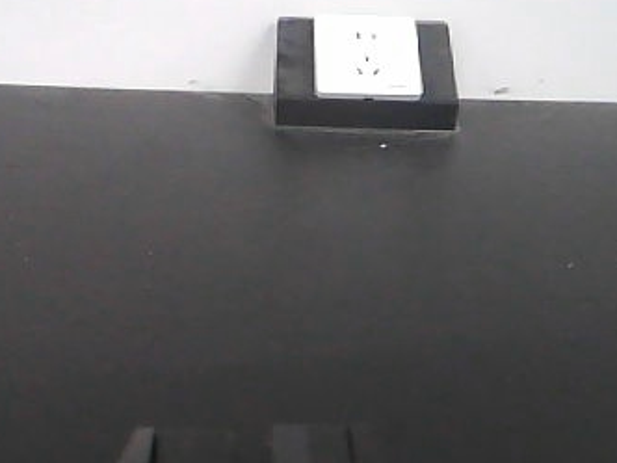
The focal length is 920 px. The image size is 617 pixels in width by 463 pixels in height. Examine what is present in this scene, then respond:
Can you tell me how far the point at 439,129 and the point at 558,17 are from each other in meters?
0.159

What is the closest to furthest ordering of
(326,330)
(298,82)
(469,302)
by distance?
(326,330)
(469,302)
(298,82)

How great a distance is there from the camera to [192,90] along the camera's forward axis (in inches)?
32.37

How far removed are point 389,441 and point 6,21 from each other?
567 millimetres

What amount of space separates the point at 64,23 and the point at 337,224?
35.7 cm

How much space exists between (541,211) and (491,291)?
12.7 cm

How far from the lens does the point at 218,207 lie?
59.1cm

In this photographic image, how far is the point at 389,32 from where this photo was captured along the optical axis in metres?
0.780

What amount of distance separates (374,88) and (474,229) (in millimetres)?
206

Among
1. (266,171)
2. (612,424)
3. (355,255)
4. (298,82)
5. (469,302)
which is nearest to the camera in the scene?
(612,424)

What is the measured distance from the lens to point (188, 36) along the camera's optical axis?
80.0 centimetres

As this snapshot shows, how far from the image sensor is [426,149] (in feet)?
2.328

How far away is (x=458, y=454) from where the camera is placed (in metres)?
0.375

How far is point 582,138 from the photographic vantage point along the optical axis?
2.465 ft

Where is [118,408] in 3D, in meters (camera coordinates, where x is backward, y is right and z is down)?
(-0.388, -0.082, 0.076)

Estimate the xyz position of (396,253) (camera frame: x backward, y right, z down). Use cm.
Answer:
(-54.4, 5.2, 1.3)

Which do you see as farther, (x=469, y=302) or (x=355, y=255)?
(x=355, y=255)

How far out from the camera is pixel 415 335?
0.459 m

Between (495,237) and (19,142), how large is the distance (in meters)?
0.354

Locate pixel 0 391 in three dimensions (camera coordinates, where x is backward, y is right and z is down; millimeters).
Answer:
(-393, -135, 70)

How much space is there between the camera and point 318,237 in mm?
557

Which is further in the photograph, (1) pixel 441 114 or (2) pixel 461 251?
(1) pixel 441 114

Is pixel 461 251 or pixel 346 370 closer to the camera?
pixel 346 370
